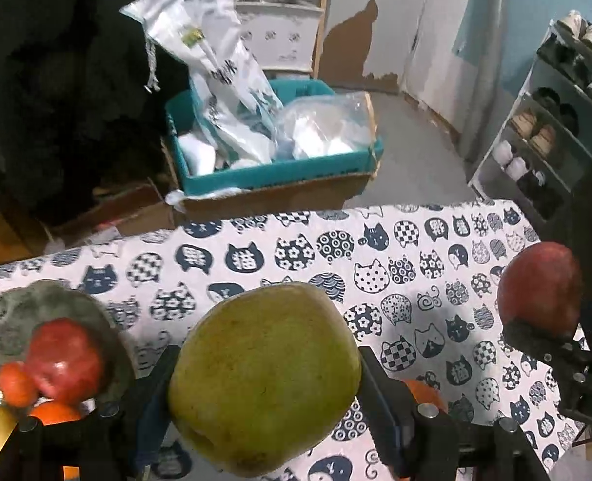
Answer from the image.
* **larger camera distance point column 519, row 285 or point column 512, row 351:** Point column 512, row 351.
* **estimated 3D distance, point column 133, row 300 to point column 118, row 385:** 3 inches.
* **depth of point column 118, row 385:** 7 inches.
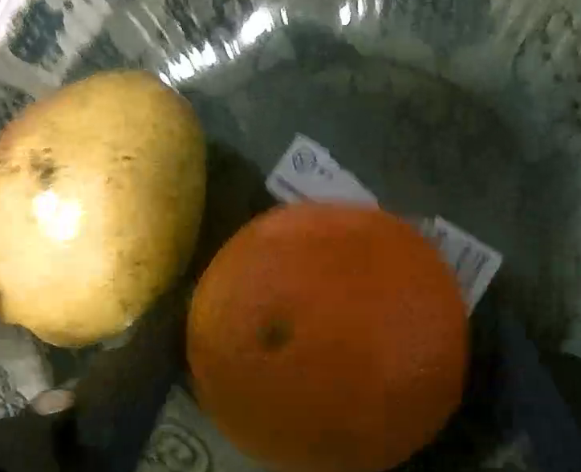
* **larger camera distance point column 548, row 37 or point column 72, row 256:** Point column 548, row 37.
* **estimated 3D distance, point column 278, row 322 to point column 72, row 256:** 2 inches.
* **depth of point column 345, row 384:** 4 inches.
